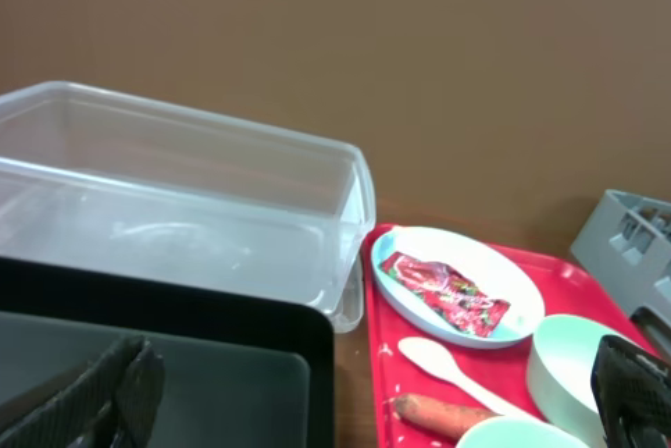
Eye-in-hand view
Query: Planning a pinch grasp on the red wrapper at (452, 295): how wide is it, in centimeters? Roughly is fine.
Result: 4 cm
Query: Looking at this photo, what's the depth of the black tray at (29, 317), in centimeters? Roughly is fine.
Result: 31 cm
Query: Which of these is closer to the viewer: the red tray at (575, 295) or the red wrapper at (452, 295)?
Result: the red wrapper
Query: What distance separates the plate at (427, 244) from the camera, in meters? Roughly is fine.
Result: 0.52 m
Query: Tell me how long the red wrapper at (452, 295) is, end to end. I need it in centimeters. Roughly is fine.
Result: 13 cm
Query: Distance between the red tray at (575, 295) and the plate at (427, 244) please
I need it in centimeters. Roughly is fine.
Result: 19 cm
